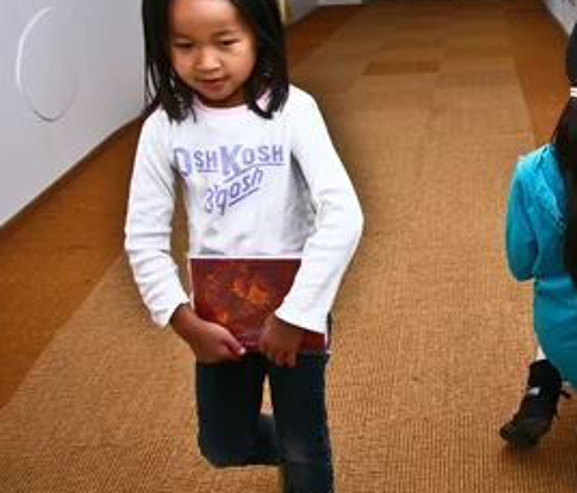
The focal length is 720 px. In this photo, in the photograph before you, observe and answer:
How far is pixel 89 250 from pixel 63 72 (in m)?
0.92

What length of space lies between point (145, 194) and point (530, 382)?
81 cm

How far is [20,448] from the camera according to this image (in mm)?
1722

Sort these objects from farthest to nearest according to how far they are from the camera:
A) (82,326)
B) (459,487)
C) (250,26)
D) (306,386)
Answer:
(82,326), (459,487), (306,386), (250,26)

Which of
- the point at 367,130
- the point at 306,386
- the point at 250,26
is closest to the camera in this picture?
the point at 250,26

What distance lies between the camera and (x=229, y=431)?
3.84ft

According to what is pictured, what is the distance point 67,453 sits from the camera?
66.2 inches

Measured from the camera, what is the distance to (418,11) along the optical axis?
679 cm

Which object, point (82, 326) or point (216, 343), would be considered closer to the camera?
point (216, 343)

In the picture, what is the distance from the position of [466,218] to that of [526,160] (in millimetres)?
1352

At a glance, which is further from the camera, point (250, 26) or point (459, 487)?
point (459, 487)

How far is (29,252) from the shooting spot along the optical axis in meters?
2.59

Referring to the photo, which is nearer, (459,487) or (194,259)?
(194,259)

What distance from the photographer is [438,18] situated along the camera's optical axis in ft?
20.8

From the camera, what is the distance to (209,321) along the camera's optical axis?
1.04 m

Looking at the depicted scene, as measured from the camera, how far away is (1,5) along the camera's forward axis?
265 centimetres

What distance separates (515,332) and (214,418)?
0.91 metres

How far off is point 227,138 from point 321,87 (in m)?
3.44

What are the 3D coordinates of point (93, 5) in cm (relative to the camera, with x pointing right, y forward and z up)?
(-86, 329, 109)

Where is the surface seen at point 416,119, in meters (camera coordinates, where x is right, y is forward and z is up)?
(0.63, 3.44, 0.62)

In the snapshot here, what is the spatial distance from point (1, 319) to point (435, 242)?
1.28 m

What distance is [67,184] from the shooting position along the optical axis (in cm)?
310

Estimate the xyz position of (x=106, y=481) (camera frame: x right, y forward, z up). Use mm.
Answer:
(-349, 1581, -458)
